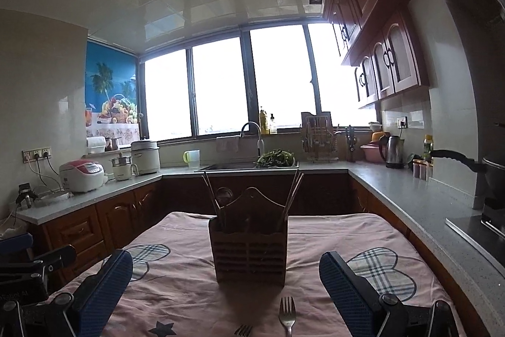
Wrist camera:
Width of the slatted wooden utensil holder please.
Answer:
Roughly 14.3 centimeters.
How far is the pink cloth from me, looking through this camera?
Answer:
Roughly 41.5 centimeters.
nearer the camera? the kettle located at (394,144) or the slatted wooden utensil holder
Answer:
The slatted wooden utensil holder.
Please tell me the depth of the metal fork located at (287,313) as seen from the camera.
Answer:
Roughly 32.0 centimeters.
